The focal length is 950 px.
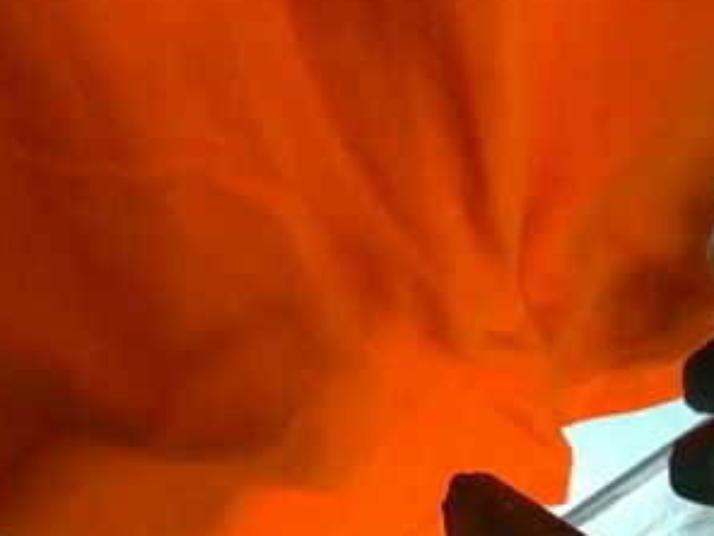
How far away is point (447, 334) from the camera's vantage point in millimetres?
168

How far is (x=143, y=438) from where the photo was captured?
0.138 metres

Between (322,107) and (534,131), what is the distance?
0.154ft

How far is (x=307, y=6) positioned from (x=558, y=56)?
5.1 centimetres

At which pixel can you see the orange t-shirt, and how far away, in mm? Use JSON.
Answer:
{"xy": [148, 153], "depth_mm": 112}

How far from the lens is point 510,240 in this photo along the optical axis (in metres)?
0.156

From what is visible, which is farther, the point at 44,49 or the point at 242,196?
the point at 242,196

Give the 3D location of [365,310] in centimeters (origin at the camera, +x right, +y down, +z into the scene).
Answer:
(0.1, 0.7, 15.1)

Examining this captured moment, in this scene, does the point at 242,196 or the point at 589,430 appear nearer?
the point at 242,196

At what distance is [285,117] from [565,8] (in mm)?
51

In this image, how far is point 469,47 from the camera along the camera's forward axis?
0.420 ft

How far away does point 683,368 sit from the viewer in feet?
0.759

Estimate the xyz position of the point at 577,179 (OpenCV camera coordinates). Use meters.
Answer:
(0.038, -0.015, 0.171)

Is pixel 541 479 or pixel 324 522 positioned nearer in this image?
pixel 324 522

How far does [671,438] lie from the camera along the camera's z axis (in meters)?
0.325

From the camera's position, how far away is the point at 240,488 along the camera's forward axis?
0.155 metres

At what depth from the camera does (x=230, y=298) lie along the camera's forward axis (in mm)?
132
